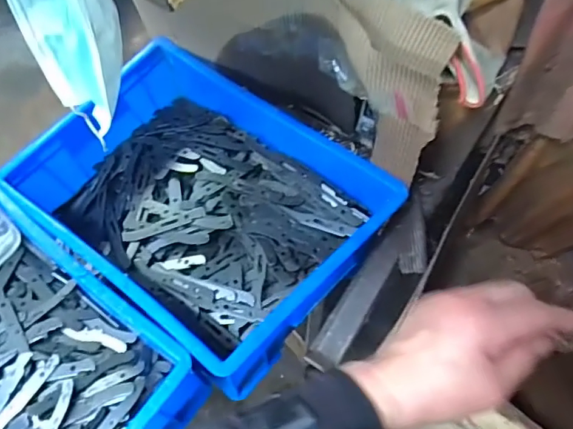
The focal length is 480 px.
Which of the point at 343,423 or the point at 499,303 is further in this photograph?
the point at 499,303

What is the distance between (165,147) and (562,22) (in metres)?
0.504

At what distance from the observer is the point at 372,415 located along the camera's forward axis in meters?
0.296

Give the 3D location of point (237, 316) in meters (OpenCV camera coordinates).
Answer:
(-0.059, 0.122, 0.573)

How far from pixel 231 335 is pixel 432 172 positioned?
331mm

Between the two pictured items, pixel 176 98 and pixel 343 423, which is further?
pixel 176 98

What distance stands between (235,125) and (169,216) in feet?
0.540

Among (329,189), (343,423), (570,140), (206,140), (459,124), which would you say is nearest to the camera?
(343,423)

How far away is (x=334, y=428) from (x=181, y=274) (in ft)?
1.192

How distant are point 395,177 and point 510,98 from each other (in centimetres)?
14.2

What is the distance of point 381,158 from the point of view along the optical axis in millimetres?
561

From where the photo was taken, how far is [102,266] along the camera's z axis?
524mm

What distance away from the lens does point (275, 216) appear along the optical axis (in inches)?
24.37

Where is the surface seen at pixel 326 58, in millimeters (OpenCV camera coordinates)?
(43, -170, 527)

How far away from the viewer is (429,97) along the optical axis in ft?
1.497

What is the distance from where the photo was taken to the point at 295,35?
0.544 m

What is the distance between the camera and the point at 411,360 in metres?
0.311

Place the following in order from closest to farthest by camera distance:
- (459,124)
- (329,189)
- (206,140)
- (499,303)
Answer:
(499,303) → (459,124) → (329,189) → (206,140)

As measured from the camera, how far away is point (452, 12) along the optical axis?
1.409ft

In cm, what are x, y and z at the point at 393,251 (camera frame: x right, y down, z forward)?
(12.9, 4.5, 59.1)

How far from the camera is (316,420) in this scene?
0.931 feet

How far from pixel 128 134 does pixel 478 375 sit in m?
0.586

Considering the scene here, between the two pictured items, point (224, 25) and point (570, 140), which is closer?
point (570, 140)
